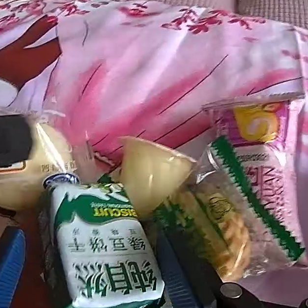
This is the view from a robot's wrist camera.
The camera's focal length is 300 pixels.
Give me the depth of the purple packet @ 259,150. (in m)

0.139 m

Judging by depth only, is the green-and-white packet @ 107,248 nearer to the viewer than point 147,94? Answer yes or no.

yes

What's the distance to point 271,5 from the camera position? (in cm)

33.1 cm

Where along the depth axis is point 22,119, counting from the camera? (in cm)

10.8 cm

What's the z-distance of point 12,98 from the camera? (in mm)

212 mm

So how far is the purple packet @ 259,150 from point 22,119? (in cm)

10.6 cm

